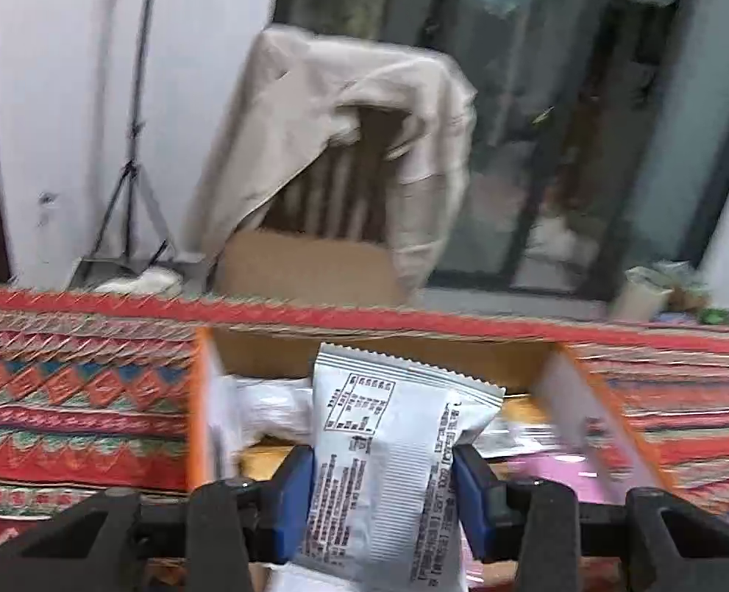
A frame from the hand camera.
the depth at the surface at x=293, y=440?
approximately 0.394 metres
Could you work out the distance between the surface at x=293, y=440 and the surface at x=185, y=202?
approximately 1.461 metres
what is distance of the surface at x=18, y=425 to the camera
approximately 0.348 metres
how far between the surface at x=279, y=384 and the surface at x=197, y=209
approximately 0.874 metres
